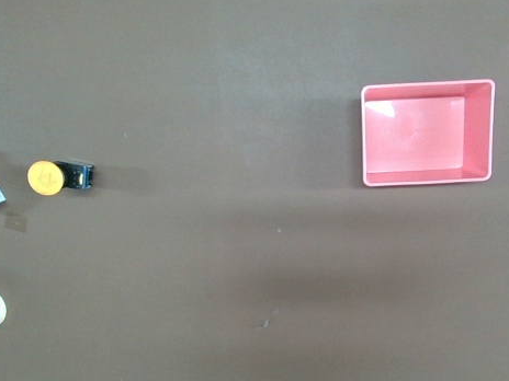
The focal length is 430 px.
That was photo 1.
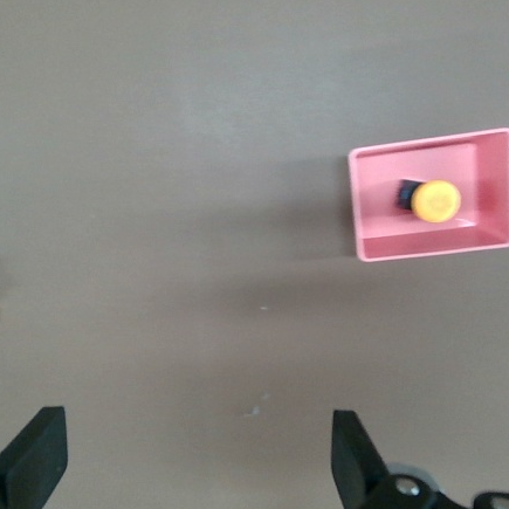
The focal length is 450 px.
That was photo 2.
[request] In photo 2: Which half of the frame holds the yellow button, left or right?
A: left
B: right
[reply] B
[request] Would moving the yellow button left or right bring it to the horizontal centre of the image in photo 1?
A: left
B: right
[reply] B
